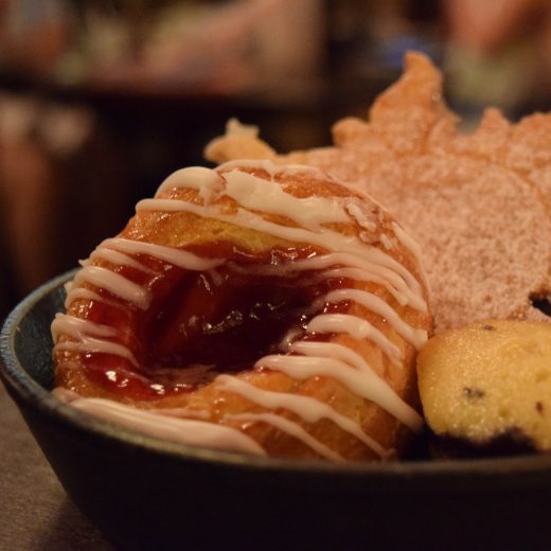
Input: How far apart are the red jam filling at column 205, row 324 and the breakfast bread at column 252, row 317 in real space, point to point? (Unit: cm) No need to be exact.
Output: 1 centimeter
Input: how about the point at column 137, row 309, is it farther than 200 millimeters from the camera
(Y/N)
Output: Y
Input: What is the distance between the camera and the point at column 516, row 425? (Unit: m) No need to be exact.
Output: 0.25 meters
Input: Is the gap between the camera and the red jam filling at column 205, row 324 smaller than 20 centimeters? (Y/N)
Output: N
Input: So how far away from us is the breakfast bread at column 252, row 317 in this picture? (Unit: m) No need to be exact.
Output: 0.28 meters
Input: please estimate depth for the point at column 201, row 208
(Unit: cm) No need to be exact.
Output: 28 centimeters
